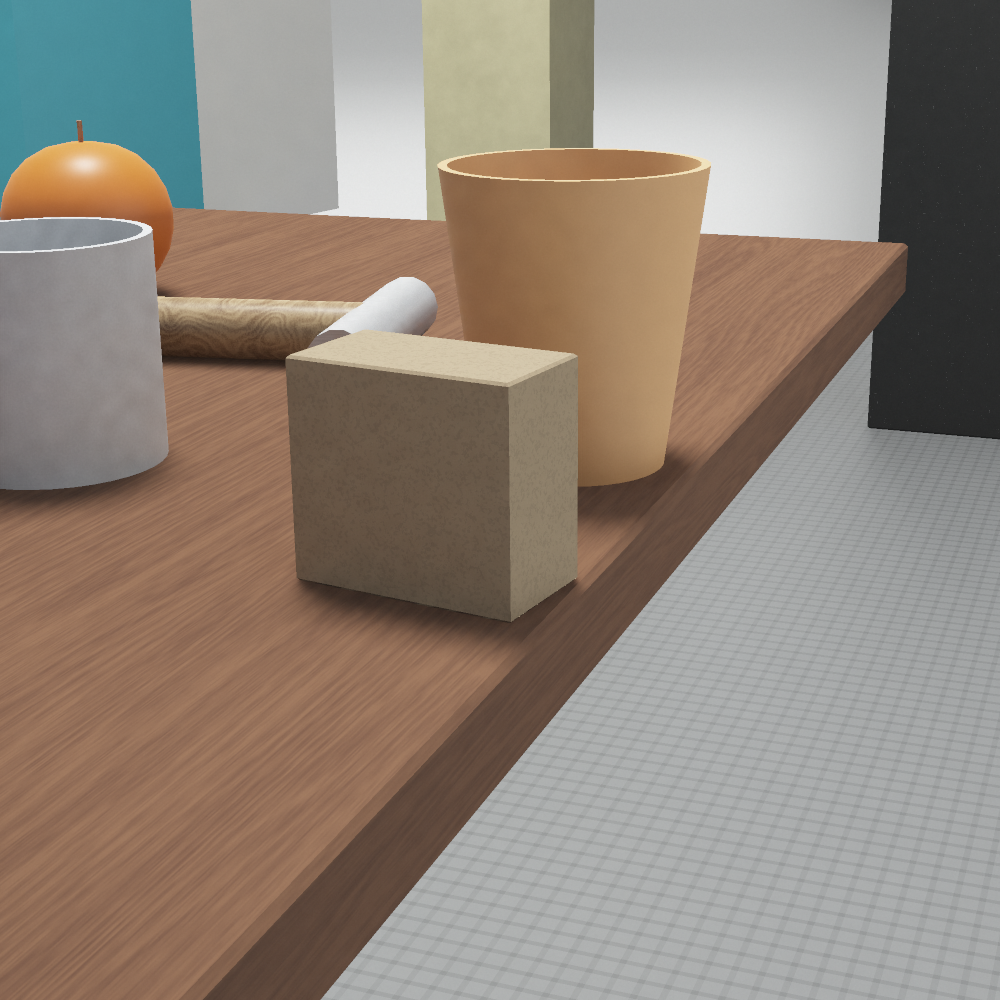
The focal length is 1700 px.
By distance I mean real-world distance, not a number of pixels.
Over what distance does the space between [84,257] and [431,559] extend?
0.557 feet

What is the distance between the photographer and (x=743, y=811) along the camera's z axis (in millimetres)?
1837

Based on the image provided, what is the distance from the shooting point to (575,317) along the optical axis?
51.8 cm

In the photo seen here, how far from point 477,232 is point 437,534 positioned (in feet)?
0.407

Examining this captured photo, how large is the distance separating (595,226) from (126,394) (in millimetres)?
163

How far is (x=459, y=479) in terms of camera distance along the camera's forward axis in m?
0.428

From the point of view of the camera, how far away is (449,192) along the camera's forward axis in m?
0.528

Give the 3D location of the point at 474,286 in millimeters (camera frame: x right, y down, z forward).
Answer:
(-8, -67, 531)

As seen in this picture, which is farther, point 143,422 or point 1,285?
point 143,422

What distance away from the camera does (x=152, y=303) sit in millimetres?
560

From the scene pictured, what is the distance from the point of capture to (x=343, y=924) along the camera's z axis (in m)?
0.333

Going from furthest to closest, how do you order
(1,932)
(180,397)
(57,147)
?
1. (57,147)
2. (180,397)
3. (1,932)

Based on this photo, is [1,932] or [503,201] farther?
[503,201]

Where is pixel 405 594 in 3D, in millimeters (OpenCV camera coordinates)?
(-25, 25, 447)

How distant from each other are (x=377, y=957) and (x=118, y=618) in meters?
1.206

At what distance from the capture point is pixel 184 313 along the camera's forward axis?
0.704 meters

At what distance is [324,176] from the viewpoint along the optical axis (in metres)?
6.055

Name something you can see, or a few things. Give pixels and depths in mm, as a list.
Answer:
- cup (584, 279): 513 mm
